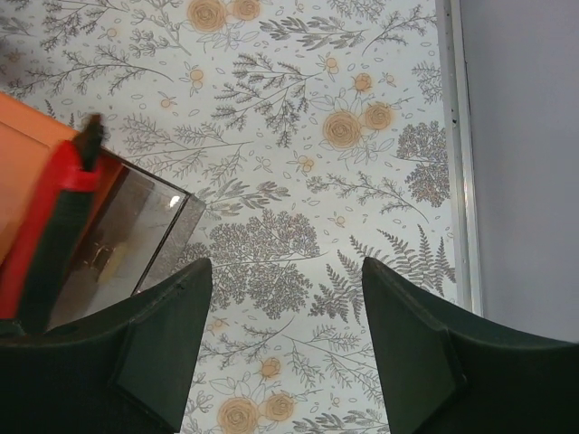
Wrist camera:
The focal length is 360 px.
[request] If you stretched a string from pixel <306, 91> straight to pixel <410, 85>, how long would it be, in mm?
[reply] 111 mm.
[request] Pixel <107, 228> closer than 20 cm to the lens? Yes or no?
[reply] No.
